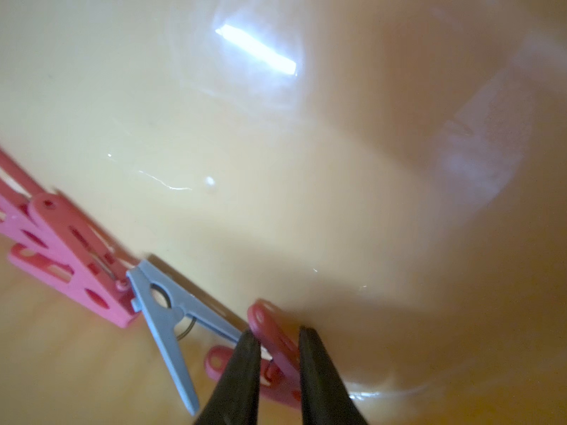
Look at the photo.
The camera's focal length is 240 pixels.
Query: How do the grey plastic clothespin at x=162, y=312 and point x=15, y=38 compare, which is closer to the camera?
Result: point x=15, y=38
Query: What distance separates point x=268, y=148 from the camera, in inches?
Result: 2.5
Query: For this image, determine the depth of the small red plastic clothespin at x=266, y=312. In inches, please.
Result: 3.8
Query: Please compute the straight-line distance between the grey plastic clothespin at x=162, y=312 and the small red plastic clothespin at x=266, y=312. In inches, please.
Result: 1.7
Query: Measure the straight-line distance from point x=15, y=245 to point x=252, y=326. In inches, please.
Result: 4.4
